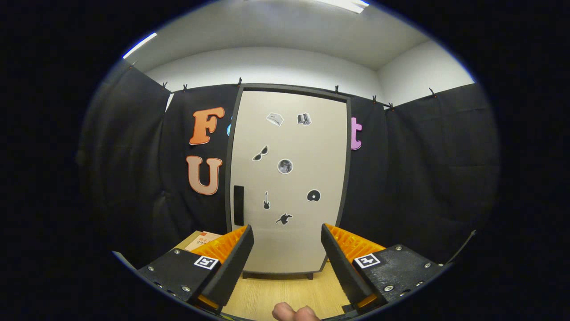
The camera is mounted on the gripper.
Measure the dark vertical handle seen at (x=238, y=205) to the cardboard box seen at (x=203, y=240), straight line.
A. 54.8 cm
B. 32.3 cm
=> A. 54.8 cm
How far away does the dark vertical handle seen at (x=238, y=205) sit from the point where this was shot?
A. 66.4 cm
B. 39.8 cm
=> B. 39.8 cm
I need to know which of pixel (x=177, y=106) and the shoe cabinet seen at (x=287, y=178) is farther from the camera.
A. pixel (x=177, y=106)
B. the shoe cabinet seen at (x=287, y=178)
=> A. pixel (x=177, y=106)
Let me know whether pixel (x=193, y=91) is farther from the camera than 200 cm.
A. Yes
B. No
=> B. No
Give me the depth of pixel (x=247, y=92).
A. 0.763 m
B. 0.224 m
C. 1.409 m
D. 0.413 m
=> D. 0.413 m
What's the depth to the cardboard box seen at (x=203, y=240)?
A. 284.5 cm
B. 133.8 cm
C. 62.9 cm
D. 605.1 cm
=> C. 62.9 cm
